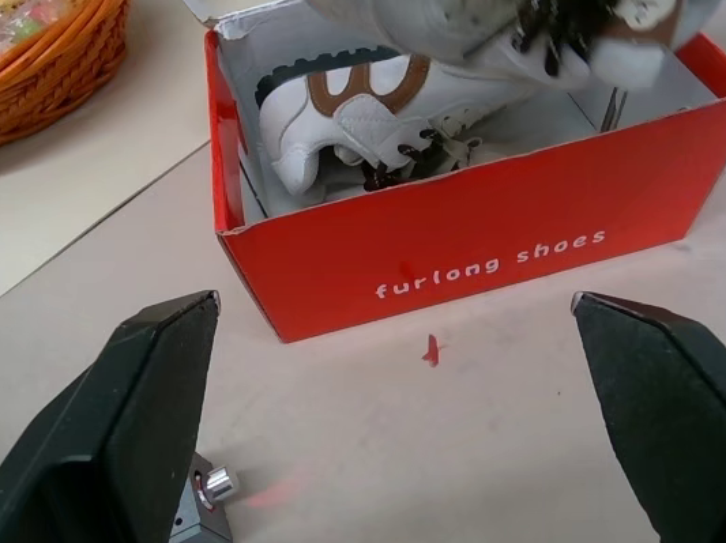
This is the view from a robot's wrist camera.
Input: Point to the red shoebox.
Output: x=492, y=256
